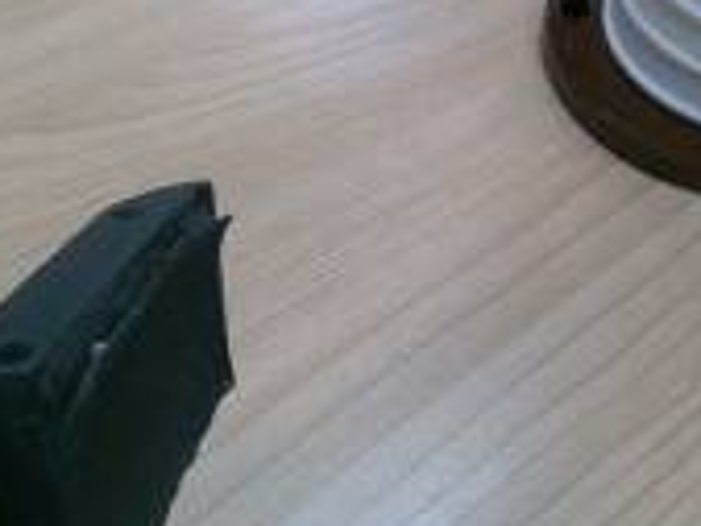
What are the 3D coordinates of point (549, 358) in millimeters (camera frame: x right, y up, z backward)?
(46, -22, -205)

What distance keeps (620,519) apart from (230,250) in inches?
4.24

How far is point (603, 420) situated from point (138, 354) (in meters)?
0.14

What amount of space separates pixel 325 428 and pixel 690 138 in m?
0.12

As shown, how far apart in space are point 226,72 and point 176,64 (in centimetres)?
1.4

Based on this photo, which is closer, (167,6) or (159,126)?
(159,126)

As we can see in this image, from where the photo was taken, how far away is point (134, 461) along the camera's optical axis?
0.08 metres

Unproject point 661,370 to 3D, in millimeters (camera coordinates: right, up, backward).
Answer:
(72, -25, -202)

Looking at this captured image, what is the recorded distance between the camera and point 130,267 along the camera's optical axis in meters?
0.08

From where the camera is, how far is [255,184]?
0.23 metres

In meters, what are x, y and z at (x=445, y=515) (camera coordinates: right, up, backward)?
(0.020, -0.051, -0.186)

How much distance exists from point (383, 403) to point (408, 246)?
1.64 inches

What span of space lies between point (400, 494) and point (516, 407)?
32mm

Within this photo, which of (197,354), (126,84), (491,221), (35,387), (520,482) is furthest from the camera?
(126,84)

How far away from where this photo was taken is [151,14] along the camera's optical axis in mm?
268

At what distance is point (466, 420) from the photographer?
0.647ft

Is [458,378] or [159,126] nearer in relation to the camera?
[458,378]

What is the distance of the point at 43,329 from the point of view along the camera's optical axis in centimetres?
7.2

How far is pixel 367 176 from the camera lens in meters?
0.23

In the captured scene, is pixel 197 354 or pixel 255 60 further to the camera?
pixel 255 60

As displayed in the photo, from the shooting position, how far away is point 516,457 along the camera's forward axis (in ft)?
0.63

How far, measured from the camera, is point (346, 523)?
0.19 m

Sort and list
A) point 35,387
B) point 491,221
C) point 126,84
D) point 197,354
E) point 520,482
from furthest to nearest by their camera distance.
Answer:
point 126,84 → point 491,221 → point 520,482 → point 197,354 → point 35,387
